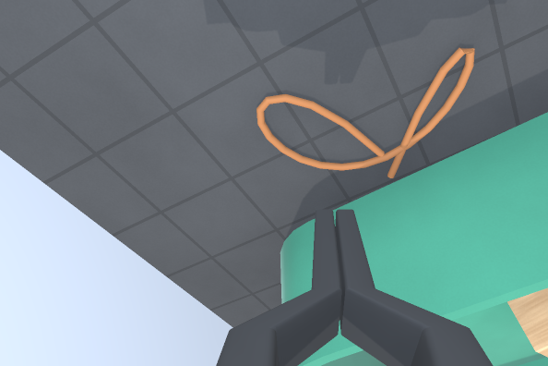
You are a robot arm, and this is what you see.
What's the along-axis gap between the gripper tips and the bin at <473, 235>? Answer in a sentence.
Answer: The approach depth from the fingertips to the bin is about 2.3 centimetres.
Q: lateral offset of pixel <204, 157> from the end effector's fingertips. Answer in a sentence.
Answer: Centering the tool tip on pixel <204, 157> calls for a sideways translation of 5.6 centimetres left.
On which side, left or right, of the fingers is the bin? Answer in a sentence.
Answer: For alignment with the bin, the direction of travel is right.
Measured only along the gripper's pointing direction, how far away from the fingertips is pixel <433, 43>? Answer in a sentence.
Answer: In the pointing direction, the distance still to close between the jaws and pixel <433, 43> is 6.7 centimetres.
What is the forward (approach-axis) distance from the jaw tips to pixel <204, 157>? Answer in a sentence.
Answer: The axial distance from the jaws to pixel <204, 157> is 6.1 centimetres.
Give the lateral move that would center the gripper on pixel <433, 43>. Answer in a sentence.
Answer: The lateral offset of pixel <433, 43> from the gripper fingertips is 4.4 centimetres right.
